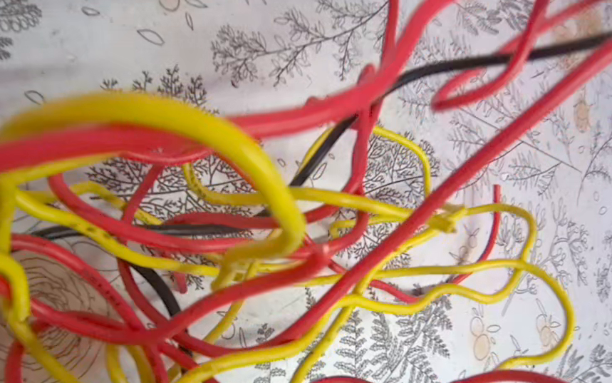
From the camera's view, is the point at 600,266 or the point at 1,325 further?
the point at 600,266

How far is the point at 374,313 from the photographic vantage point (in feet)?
0.63

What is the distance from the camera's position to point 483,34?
0.26 m

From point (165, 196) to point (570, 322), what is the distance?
244 millimetres

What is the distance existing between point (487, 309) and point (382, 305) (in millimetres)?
76

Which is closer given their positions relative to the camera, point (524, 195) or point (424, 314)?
point (424, 314)

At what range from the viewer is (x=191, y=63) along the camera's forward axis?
0.16 m

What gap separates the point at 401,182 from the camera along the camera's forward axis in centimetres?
21.2

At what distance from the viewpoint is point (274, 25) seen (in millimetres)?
184

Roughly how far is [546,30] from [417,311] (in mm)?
184

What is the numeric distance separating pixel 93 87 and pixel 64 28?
16mm

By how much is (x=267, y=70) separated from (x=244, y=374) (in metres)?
0.10

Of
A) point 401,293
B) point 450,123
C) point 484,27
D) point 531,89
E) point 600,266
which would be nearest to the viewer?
point 401,293

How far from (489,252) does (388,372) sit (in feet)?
0.29

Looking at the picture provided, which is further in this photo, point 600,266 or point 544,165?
point 600,266

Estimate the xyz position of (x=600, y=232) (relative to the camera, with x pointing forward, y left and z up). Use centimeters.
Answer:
(31.6, -18.5, -2.7)

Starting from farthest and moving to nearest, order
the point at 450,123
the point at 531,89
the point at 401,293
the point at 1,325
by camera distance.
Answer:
1. the point at 531,89
2. the point at 450,123
3. the point at 401,293
4. the point at 1,325

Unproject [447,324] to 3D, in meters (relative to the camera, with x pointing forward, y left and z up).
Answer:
(0.216, -0.063, -0.058)

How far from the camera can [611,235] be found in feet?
1.07

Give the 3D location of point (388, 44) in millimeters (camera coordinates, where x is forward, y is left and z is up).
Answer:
(217, -34, 56)

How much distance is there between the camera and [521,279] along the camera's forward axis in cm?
25.6

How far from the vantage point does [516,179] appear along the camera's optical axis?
266 mm

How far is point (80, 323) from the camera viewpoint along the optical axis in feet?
0.36
